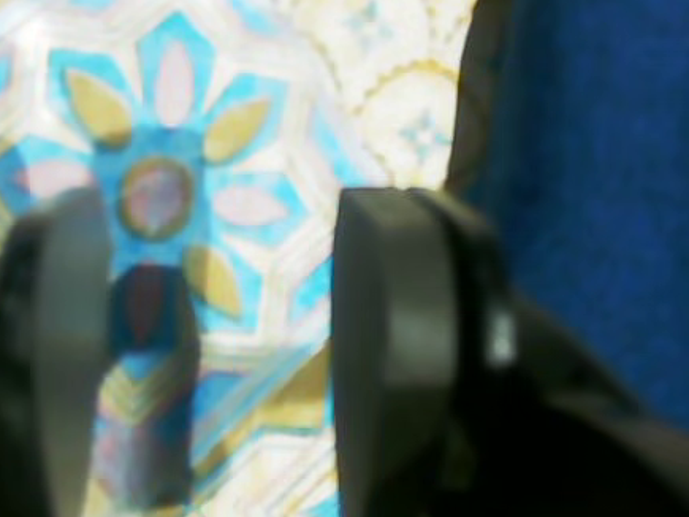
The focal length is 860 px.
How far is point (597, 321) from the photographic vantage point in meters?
0.185

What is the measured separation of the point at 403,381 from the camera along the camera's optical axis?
89 mm

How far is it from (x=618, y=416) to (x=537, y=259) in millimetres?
106

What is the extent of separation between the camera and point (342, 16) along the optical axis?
0.196 m

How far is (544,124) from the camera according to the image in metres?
0.187

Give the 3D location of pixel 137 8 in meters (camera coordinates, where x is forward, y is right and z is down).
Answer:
(0.176, -0.043, -0.051)

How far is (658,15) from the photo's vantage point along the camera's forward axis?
0.628ft

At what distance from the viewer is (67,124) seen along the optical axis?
17.0 centimetres

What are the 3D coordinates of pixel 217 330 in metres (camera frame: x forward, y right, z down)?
(0.184, -0.028, 0.016)

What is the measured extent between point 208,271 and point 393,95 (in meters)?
0.059

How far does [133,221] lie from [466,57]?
88 mm

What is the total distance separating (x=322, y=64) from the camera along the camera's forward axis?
0.194 meters

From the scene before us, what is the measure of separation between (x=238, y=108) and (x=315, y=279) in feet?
0.135

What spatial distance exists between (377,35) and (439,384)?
5.01 inches

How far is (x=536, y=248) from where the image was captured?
0.183 m

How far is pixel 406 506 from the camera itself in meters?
0.096

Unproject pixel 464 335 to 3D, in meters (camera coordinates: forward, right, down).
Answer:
(0.090, 0.012, 0.008)
